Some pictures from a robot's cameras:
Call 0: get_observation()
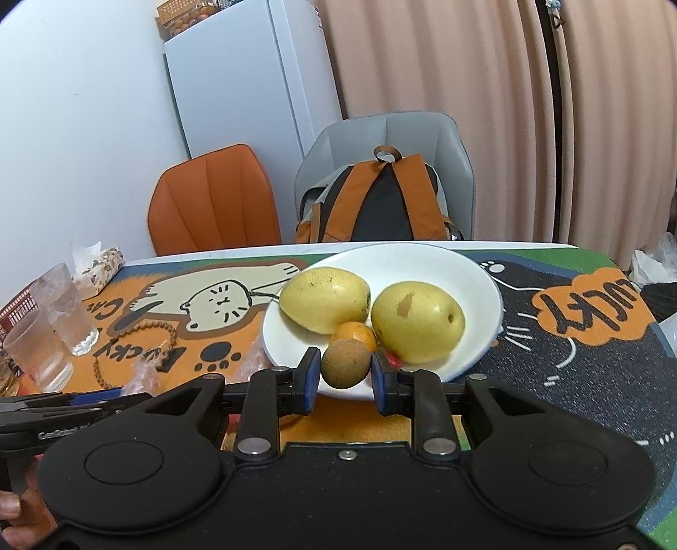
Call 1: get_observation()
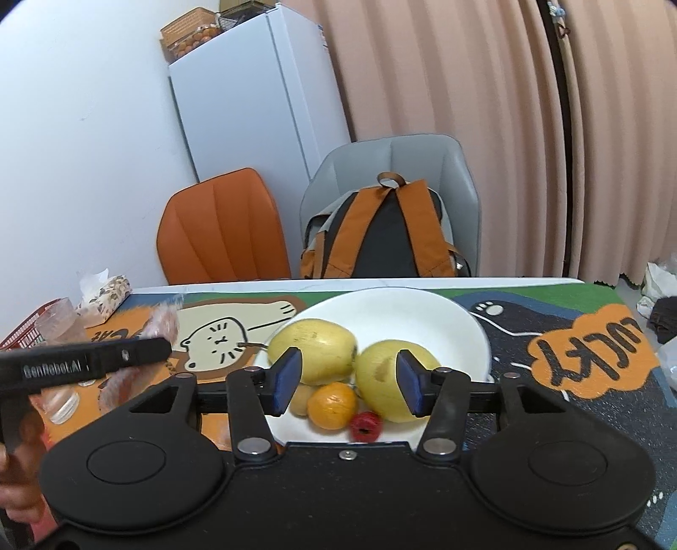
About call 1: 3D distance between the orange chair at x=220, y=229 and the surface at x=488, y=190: 114 cm
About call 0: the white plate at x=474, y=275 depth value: 28 cm
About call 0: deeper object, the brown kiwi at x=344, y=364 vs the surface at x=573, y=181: the surface at x=573, y=181
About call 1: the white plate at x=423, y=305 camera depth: 31 cm
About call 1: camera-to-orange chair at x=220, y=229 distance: 106 cm
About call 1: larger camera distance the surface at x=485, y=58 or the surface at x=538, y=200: the surface at x=538, y=200
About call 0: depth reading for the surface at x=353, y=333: 23 cm
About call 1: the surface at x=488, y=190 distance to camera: 129 cm
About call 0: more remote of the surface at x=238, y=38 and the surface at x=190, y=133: the surface at x=190, y=133
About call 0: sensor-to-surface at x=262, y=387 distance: 9 cm
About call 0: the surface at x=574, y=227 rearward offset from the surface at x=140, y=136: 40 cm
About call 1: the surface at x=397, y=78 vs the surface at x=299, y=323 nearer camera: the surface at x=299, y=323
